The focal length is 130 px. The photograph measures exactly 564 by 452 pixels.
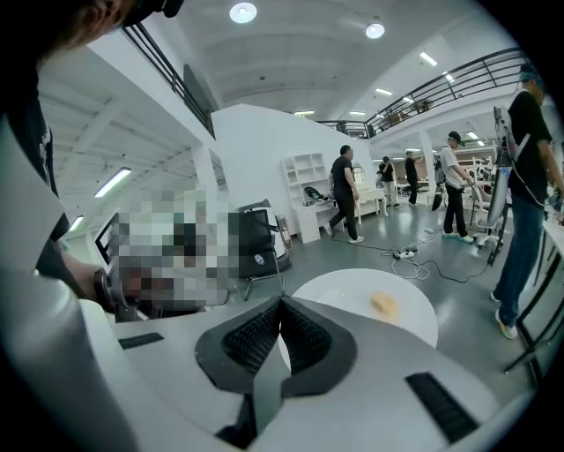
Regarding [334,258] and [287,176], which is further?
[287,176]

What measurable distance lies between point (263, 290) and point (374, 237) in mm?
2152

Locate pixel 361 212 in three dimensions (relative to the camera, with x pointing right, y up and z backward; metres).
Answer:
(2.245, 0.430, -3.385)

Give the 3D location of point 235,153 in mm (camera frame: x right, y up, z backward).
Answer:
(-1045, 1691, -2696)

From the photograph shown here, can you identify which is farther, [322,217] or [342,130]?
[342,130]

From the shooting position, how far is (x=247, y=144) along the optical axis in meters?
2.69

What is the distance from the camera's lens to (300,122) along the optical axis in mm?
2778

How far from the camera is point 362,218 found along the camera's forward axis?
131.70 inches

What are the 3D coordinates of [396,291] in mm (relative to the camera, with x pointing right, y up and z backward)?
(407, -228, -357)

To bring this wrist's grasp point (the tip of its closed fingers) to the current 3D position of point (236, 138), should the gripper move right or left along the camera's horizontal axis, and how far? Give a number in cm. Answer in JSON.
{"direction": "left", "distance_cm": 103.5}

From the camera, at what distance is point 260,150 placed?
275.0 centimetres

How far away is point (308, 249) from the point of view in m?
2.44

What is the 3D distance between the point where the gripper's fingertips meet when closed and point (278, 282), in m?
1.76

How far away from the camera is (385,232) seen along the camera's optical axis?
220.1 centimetres

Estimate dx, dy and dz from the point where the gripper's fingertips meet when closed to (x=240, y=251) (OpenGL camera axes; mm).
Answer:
(-511, -240, -1489)

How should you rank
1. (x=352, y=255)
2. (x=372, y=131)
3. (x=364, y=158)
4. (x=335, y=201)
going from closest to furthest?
(x=352, y=255) → (x=335, y=201) → (x=364, y=158) → (x=372, y=131)

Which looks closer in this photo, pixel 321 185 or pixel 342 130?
pixel 321 185

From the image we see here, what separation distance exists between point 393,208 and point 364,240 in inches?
98.55

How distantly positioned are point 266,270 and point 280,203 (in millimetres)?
2017

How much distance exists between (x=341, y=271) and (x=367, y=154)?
418.2 cm

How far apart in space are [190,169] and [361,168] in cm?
452.9

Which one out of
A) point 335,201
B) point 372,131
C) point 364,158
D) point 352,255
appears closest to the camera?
point 352,255

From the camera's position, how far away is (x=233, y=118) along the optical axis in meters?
2.55

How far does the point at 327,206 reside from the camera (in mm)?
2618

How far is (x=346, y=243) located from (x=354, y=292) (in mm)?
2064

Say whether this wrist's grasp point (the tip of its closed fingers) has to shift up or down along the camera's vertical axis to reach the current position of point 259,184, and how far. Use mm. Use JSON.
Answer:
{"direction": "up", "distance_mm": 1029}

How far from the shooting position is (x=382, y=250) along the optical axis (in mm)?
1707
